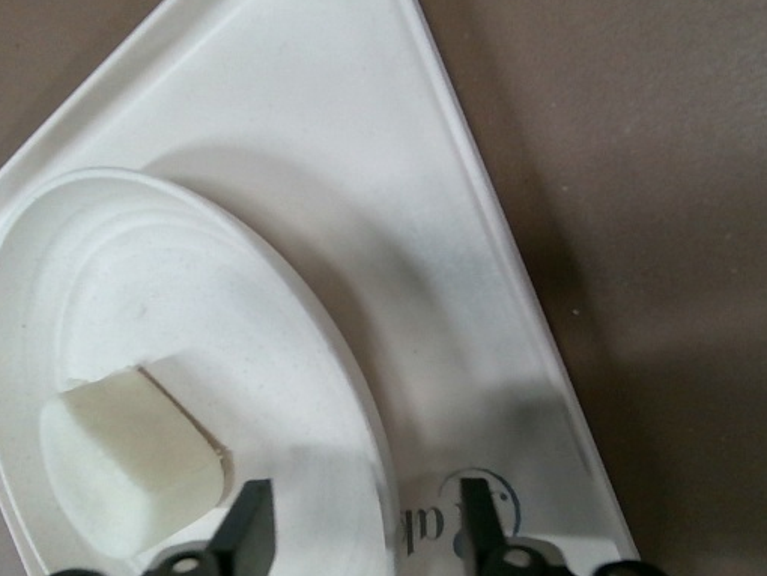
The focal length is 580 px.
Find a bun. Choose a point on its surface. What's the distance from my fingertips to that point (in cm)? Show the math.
Where the fingertips would meet: pixel (365, 507), depth ≈ 16.4 cm
Bun: pixel (130, 451), depth ≈ 18.8 cm
Ahead = object depth − fingertip depth = 18.8 − 16.4 = 2.4 cm
Right of the fingertips ≈ -7.8 cm
Down from the fingertips ≈ -0.9 cm
Total distance = √(ahead² + right² + down²) = √(2.4² + (-7.8)² + (-0.9)²) = 8.2 cm
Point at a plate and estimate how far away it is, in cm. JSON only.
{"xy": [220, 278], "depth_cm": 19.4}
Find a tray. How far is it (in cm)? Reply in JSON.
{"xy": [370, 130], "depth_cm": 15.5}
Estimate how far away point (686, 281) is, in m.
0.128
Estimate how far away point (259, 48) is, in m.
0.167
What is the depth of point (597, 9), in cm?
12.5
